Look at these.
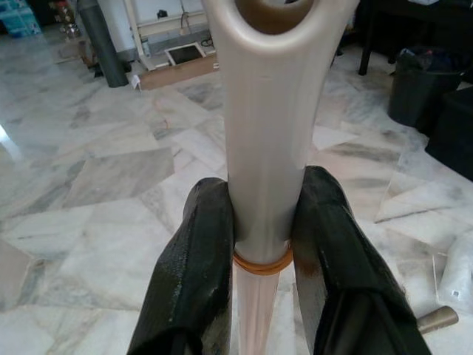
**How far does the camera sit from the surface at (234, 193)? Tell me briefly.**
Around 3.2 inches.

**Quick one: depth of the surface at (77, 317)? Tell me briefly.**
Maybe 32.2 inches.

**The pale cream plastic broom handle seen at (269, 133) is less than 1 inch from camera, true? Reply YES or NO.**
NO

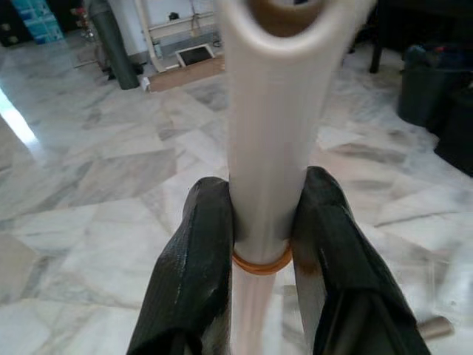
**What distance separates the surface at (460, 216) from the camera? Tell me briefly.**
About 36.6 inches from the camera.

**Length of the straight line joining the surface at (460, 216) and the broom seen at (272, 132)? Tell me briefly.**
43.5 inches

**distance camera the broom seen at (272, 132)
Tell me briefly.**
Estimated at 2.5 inches.

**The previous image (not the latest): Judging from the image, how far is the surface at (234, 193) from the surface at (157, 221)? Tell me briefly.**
Estimated: 39.8 inches.

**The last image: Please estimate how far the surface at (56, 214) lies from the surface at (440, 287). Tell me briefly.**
Somewhere around 50.9 inches.

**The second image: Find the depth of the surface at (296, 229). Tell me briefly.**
Around 3.4 inches.

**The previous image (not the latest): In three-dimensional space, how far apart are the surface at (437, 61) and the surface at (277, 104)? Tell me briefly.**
approx 57.0 inches

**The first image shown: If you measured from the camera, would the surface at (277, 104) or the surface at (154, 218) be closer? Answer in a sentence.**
The surface at (277, 104) is nearer.

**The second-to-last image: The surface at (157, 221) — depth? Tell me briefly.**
41.0 inches from the camera.

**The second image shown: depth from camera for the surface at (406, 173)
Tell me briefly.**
Around 42.9 inches.

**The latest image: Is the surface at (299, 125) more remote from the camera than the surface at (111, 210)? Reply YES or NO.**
NO

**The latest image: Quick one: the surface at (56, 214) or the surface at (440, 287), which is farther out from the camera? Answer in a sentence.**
The surface at (56, 214) is further.

